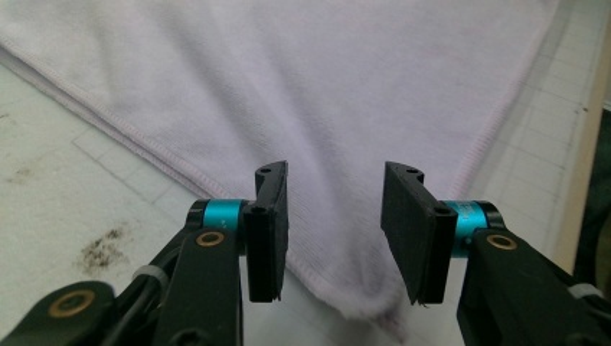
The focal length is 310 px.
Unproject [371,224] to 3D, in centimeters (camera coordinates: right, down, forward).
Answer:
(3.1, 2.4, 14.3)

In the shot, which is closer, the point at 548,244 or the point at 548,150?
the point at 548,244

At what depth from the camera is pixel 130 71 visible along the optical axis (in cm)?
21.2

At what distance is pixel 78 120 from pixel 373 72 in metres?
0.187

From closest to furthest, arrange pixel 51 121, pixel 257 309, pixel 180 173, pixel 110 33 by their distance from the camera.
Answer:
pixel 257 309, pixel 180 173, pixel 51 121, pixel 110 33

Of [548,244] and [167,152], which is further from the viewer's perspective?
[167,152]

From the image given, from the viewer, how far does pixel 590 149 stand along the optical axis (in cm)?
17.0

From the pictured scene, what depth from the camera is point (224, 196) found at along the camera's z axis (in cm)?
15.4

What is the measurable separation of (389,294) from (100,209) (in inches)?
5.51

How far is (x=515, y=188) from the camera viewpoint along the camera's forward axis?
154 millimetres

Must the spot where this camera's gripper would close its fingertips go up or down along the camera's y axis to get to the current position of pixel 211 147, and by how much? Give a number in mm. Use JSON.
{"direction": "up", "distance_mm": 20}

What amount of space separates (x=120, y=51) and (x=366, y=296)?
23.3 centimetres

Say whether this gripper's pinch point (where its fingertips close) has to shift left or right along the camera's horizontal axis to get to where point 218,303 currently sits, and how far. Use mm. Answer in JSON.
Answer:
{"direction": "left", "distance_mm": 25}

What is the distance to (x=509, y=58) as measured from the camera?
0.218 metres

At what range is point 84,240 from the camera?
14.2cm

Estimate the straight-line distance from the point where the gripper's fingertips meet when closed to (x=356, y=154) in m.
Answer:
0.059

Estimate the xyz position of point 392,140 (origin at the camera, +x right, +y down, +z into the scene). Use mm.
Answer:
(49, -17, 173)

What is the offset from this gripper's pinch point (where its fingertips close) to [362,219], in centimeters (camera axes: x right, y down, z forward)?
(1.6, 1.5, 3.2)

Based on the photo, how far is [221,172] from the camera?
6.41 inches

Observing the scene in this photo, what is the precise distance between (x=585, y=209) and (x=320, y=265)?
0.277 meters

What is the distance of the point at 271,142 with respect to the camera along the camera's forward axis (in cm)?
17.4

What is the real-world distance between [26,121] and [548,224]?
0.943 feet

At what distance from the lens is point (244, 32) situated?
0.238 metres

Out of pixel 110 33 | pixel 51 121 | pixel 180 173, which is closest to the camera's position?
pixel 180 173

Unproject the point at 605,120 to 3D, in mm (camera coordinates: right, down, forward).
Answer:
(301, -52, 309)

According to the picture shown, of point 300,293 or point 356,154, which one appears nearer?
point 300,293

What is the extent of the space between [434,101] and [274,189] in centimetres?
14.7
